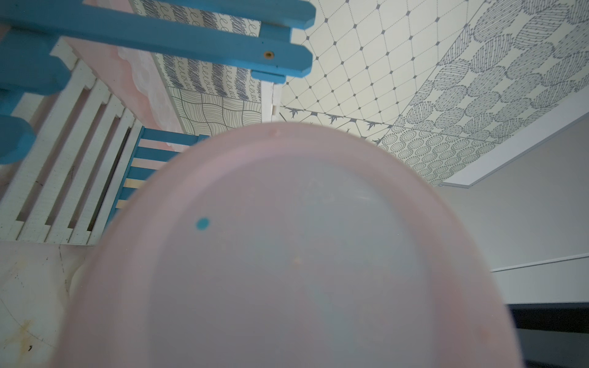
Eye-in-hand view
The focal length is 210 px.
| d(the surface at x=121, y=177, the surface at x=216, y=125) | 320 mm |
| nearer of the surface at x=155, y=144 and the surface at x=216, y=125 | The surface at x=155, y=144 |
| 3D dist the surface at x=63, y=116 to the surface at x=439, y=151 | 856 mm |
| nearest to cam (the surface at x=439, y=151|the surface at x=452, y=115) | The surface at x=452, y=115 |
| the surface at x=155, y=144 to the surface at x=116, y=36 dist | 422 mm |
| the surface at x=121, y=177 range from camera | 363 mm |
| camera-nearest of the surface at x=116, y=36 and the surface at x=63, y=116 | The surface at x=116, y=36 |
